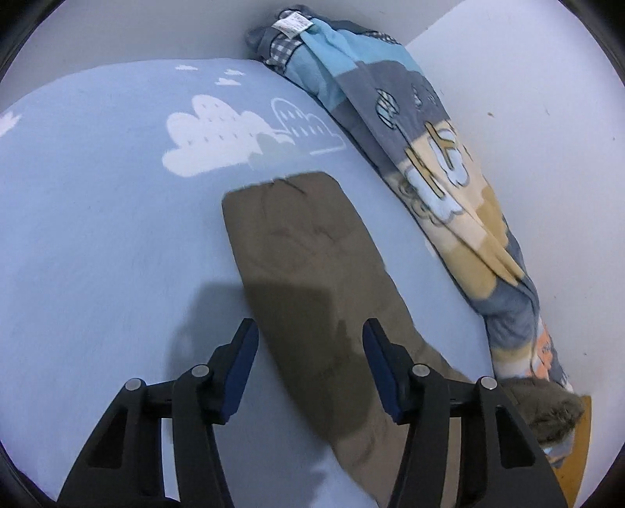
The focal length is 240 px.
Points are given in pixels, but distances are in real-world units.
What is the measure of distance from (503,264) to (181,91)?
20.67 inches

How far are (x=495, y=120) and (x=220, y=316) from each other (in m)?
0.88

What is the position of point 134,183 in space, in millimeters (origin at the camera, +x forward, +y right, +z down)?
(137, -132, -59)

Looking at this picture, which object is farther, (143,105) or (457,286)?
(457,286)

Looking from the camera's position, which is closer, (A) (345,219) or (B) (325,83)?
(A) (345,219)

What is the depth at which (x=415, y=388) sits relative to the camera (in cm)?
6.8

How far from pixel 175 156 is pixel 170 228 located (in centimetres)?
6.9

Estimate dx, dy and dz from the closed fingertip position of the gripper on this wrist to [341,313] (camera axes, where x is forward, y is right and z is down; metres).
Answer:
(0.049, 0.024, 0.004)

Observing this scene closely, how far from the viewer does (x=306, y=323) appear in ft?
0.53

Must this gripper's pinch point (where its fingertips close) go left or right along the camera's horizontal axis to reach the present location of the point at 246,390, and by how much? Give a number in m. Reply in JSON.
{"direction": "left", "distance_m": 0.042}

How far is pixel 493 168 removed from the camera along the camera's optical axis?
0.57 meters

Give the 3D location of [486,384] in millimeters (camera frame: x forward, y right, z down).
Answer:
(60, 62, 43)

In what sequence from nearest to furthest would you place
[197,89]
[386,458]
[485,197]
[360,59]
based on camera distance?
[386,458] < [197,89] < [360,59] < [485,197]

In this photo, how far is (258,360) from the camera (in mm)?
148

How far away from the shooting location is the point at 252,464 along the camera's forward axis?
113mm

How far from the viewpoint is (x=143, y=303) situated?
11.9 centimetres

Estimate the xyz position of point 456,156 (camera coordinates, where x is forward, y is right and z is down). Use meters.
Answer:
(0.333, 0.253, -0.184)

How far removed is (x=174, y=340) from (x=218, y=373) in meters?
0.07

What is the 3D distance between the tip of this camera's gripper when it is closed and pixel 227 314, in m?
0.06

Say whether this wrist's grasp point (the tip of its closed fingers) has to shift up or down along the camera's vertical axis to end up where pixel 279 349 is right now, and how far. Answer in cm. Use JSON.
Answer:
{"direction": "down", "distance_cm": 2.4}

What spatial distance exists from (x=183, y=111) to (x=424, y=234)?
376 mm

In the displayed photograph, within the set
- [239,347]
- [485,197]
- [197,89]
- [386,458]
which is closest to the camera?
[239,347]

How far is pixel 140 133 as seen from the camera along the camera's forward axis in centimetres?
14.9

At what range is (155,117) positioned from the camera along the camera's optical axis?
0.533 feet

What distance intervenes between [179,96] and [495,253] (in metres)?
0.49

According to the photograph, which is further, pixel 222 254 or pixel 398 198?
pixel 398 198

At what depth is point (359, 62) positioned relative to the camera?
0.26 m
